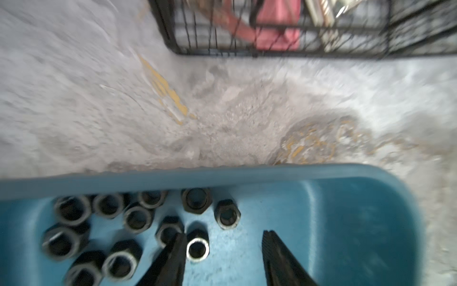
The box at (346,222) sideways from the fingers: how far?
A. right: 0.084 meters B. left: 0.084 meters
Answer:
A
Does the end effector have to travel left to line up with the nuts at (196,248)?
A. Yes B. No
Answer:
A
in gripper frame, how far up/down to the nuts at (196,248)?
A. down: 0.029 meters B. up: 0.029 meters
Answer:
A
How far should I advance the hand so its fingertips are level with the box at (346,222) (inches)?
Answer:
0.5 inches
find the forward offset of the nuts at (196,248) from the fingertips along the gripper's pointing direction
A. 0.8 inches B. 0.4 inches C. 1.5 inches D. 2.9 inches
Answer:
B
